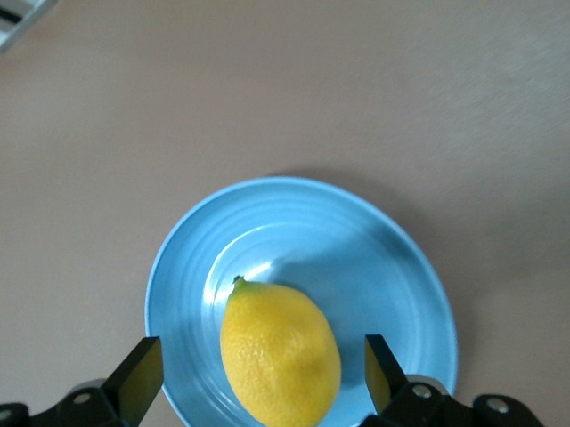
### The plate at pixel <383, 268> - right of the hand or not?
yep

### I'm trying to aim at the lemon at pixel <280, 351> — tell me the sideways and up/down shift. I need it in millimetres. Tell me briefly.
The move is 8 millimetres right and 7 millimetres down.

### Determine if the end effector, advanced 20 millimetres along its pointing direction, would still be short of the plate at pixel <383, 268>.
yep

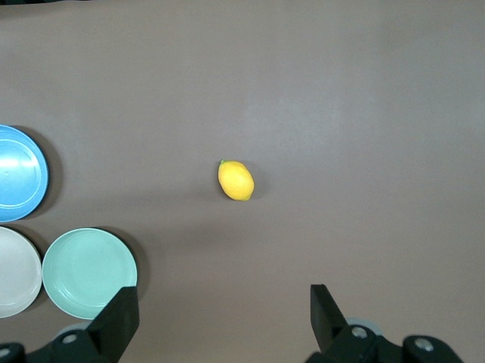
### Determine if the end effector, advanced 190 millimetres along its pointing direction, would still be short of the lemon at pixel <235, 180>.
yep

